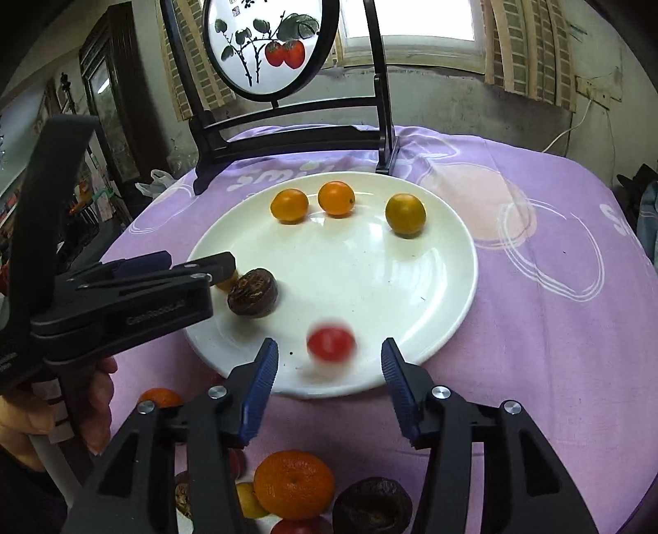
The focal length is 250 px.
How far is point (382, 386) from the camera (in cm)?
15.6
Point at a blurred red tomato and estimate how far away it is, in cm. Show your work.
Position in the image: (331, 344)
Endpoints: (306, 344), (355, 344)
Span in the image = 355 - 306 = 49 px
Physical span ≈ 3.2 cm
Distance = focal length × physical span / span in the image = 250 × 3.2 / 49 = 16.3 cm
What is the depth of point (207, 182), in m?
0.431
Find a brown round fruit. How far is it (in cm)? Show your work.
Position in the image: (252, 298)
Endpoints: (248, 317), (259, 267)
Span in the image = √((259 - 248)² + (317 - 267)²) = 51 px
Physical span ≈ 4.0 cm
Distance = focal length × physical span / span in the image = 250 × 4.0 / 51 = 19.6 cm
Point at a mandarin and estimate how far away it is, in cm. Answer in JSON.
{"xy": [294, 485], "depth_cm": 9.6}
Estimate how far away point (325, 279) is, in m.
0.217
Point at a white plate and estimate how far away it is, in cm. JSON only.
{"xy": [350, 267], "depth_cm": 22.1}
